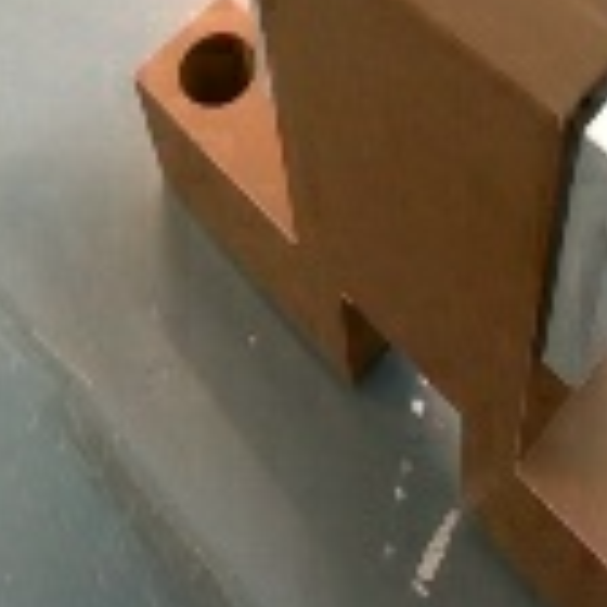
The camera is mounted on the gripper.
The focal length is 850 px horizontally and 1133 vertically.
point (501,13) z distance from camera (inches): 4.3
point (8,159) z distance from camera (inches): 9.8
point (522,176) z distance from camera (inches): 4.4
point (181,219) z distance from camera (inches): 9.2
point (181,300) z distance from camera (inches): 8.8
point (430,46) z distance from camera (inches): 4.4
